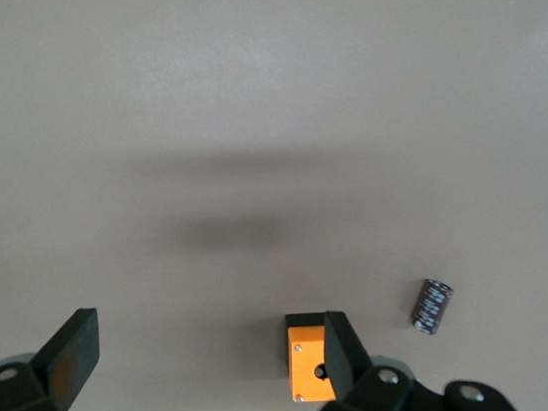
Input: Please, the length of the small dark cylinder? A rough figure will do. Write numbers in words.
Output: seven centimetres
